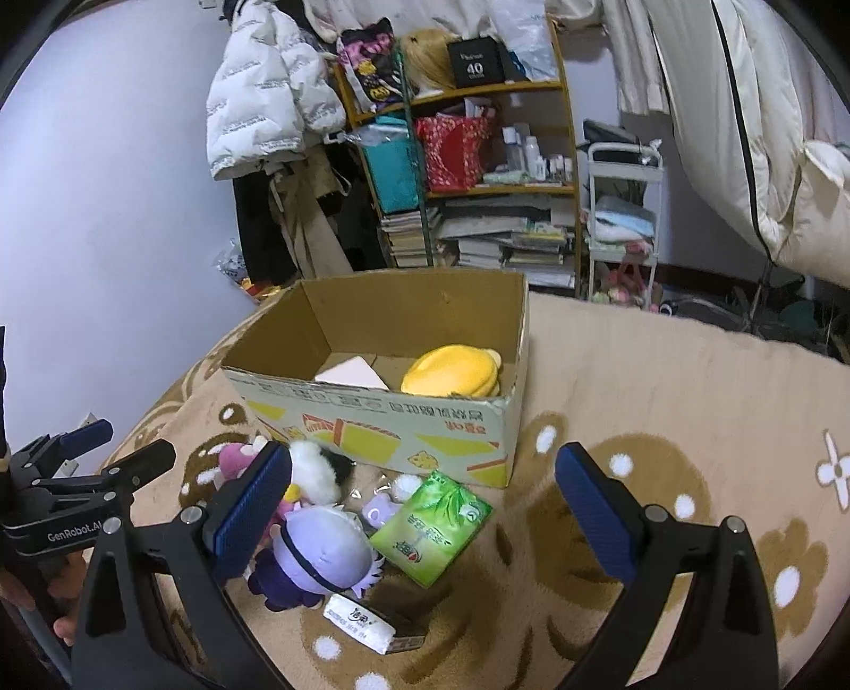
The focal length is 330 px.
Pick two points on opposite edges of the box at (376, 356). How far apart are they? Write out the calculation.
Real span: about 17.9 cm
Edge pixels: (360, 462), (390, 270)
Apparent span = sqrt((390 - 360)^2 + (462 - 270)^2) = 194 px
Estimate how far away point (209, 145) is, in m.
0.657
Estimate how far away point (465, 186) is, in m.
0.921
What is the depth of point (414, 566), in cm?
18.0
